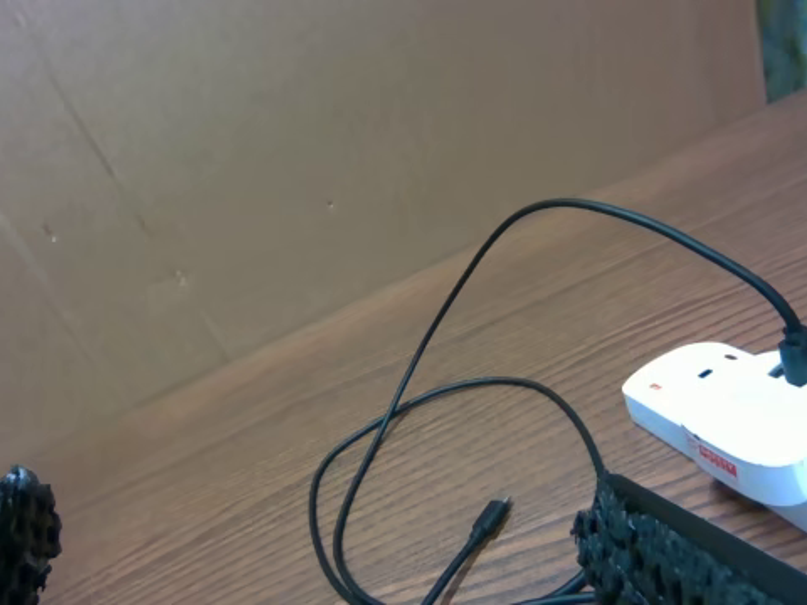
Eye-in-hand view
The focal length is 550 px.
Input: how far r the fingers from the power strip seen at (775, 436)
Use a full sentence.
Output: The gap between the jaw tips and the power strip seen at (775, 436) is about 22.2 centimetres.
